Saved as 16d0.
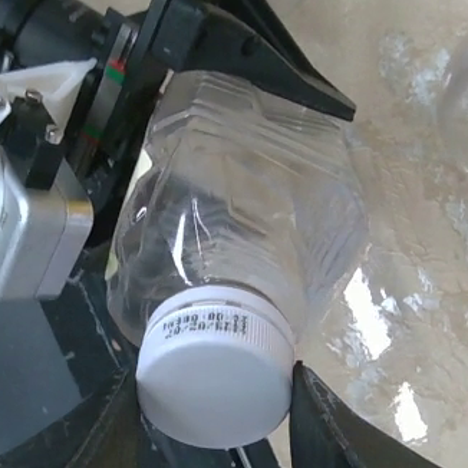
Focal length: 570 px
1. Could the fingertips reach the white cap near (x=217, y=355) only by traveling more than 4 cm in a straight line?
no
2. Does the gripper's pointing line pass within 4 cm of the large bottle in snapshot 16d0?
yes
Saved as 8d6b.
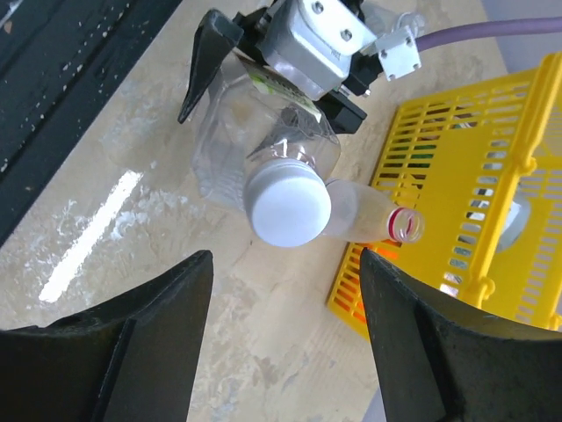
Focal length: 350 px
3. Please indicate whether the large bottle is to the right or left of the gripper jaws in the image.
right
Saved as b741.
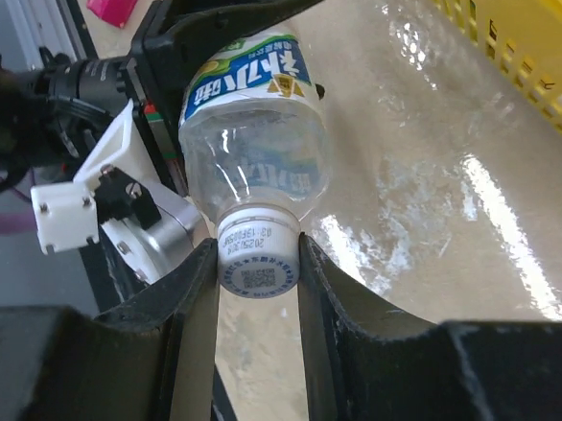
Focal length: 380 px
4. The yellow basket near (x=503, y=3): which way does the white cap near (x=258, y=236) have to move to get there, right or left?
right
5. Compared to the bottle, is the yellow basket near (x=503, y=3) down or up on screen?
up
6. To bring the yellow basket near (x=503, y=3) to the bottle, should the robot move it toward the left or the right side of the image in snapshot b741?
left
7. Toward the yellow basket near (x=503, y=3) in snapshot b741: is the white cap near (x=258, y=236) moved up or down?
up
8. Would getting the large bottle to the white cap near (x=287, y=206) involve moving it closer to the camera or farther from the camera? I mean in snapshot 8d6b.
closer
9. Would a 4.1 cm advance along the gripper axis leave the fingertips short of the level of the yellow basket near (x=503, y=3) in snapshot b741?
yes
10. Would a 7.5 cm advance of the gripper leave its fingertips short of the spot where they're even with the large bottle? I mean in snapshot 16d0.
no
